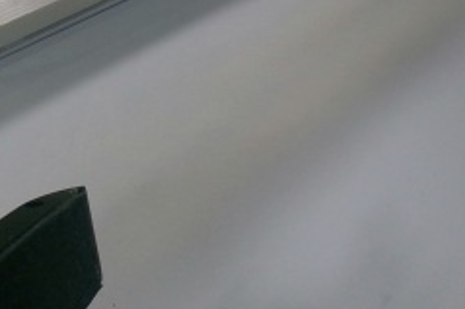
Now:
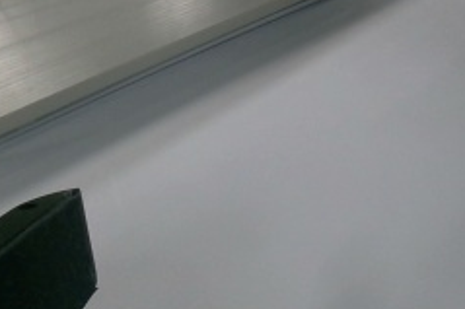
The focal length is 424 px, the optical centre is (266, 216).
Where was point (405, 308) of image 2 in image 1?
[427, 249]
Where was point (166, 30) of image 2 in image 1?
out of view
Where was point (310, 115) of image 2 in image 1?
[328, 36]
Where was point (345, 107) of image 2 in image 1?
[367, 28]
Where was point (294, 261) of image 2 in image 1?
[307, 197]
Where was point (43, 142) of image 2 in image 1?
[34, 64]
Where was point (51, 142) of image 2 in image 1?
[42, 65]
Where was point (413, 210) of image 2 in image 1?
[440, 144]
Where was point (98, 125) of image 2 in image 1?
[93, 45]
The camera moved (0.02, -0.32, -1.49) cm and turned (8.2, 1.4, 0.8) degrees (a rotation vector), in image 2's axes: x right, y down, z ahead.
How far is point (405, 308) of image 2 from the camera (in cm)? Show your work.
Match in image 1: (427, 249)
Lens distortion: small
Corrected for the turn = (427, 249) rotated by (-8.2, -1.4, -0.8) degrees = (419, 308)
Parallax in x = 419 - 405 = 14 px
Pixels from centre = 419 - 266 = 153 px
Depth = (focal length * move right - pixels from centre * move ahead) / parallax = (424 * 0.02 - 153 * (-1.49)) / 14 = (8.48 - (-227.97)) / 14 = 236.45 / 14 = 16.9 cm
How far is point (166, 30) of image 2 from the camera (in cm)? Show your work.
Match in image 1: out of view, so can't triangulate
Depth ≈ 27.1 cm
